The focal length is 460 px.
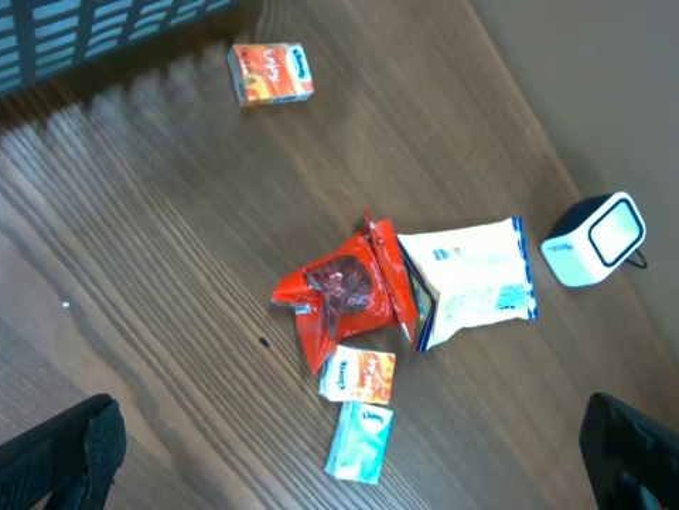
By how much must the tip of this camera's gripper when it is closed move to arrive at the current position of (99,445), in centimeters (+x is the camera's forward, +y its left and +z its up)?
(-0.6, 4.8, -0.3)

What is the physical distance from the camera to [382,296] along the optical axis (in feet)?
1.52

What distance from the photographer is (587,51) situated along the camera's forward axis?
0.59m

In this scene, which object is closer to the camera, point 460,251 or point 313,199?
point 313,199

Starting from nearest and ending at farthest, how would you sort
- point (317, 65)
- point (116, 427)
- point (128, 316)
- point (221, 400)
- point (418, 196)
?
point (116, 427) < point (128, 316) < point (221, 400) < point (317, 65) < point (418, 196)

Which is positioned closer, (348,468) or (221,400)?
(221,400)

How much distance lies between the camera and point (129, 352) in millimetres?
382

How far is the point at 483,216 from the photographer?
0.60m

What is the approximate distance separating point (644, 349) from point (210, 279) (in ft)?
2.41

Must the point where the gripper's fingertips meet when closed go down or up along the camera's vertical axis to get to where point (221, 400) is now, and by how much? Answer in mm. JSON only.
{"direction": "down", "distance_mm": 96}

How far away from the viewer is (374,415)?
1.499 feet

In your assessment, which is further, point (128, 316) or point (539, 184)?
point (539, 184)

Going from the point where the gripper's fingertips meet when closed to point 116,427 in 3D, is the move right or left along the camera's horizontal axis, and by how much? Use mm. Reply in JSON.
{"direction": "left", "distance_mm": 48}

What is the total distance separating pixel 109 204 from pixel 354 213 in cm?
23.8

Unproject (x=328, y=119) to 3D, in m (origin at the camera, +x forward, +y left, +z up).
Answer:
(0.498, 0.011, 0.146)

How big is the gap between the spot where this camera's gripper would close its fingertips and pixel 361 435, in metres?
0.38

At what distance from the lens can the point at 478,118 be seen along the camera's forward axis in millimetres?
615

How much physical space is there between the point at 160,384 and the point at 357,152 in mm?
306

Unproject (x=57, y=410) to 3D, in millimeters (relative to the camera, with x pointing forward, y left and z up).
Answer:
(354, 215, -118)

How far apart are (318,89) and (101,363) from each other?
337 mm

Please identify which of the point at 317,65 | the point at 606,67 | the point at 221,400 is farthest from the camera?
the point at 606,67

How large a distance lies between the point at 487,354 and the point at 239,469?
1.082 feet

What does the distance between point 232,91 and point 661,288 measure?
73.0 centimetres

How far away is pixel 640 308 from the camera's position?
0.76m

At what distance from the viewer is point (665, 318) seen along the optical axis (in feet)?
2.52

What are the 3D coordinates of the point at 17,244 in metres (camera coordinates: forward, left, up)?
(0.352, 0.243, 0.008)

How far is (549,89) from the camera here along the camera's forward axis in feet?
2.15
